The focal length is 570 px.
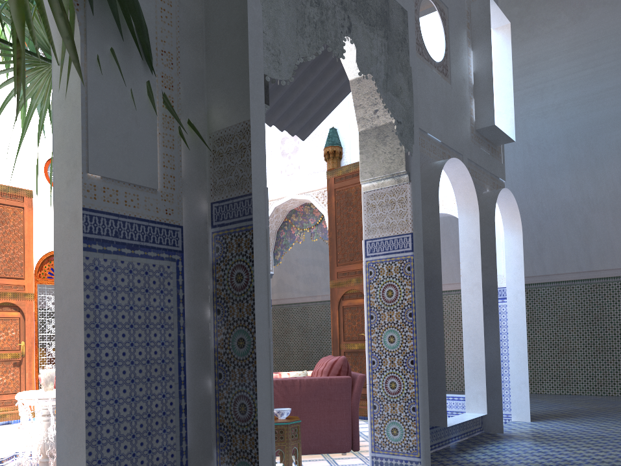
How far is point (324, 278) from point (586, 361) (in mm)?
3840

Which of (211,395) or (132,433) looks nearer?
(132,433)

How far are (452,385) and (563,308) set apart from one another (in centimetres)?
168

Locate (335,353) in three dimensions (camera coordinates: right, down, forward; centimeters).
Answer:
(25, 120, 562)

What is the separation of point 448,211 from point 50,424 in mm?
3657

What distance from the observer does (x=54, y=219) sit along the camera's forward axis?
5.32ft

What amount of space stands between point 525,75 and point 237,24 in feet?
19.8

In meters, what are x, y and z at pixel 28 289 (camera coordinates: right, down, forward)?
(-3.05, 0.61, 6.09)

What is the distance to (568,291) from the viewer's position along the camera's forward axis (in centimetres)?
662

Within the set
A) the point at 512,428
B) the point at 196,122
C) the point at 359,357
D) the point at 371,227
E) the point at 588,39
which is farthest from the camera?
the point at 588,39

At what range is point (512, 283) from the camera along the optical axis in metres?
4.68

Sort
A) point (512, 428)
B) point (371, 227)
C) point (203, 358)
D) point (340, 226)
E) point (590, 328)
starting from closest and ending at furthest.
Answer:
point (203, 358)
point (371, 227)
point (512, 428)
point (340, 226)
point (590, 328)

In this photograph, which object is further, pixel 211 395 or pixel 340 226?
pixel 340 226

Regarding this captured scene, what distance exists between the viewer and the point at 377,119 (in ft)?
9.81

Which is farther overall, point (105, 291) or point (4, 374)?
point (4, 374)

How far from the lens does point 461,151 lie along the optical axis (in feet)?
13.7

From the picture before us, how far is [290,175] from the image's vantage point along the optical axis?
6389mm

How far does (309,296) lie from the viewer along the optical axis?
8.87 m

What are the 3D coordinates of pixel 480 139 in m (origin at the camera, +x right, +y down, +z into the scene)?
(1.31, -0.70, 4.55)

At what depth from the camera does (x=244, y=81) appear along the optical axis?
2101 mm

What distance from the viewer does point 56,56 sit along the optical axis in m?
1.68

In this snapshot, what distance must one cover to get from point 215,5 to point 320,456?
2.77 m

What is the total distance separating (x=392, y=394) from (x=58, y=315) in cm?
173
